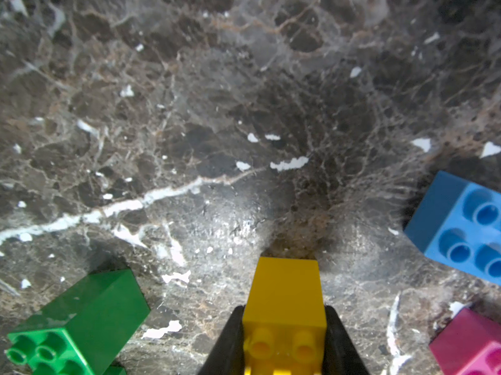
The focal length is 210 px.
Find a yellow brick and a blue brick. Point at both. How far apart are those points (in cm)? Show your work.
Yellow brick: at (283, 315), depth ≈ 7.9 cm
Blue brick: at (471, 228), depth ≈ 8.3 cm
Difference across the image ≈ 8.0 cm
Depth difference = 8.3 - 7.9 = 0.4 cm
Total distance = √(difference across the image² + depth difference²) = √(8.0² + 0.4²) = 8.0 cm
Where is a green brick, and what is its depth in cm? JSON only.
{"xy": [70, 340], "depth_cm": 9.4}
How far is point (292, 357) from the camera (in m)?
0.08
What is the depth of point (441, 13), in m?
0.08
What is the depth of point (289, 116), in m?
0.09
